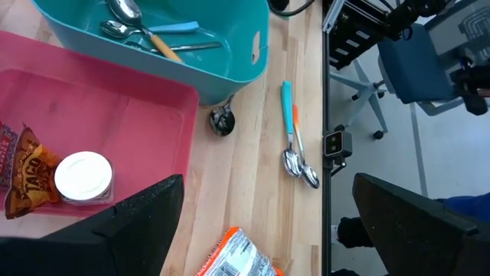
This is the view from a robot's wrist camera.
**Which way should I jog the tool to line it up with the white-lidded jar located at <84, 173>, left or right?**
I'm going with left.

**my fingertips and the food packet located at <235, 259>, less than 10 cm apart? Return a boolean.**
false

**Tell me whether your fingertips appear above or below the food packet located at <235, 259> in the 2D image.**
The fingertips appear above the food packet located at <235, 259> in the 2D image.

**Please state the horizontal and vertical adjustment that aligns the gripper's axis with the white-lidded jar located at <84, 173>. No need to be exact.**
Move the gripper 16 cm left and 5 cm down.

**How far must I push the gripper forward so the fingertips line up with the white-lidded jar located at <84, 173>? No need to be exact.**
Close to 10 cm.

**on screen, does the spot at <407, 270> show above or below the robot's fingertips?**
In the image, the spot at <407, 270> is below the robot's fingertips.

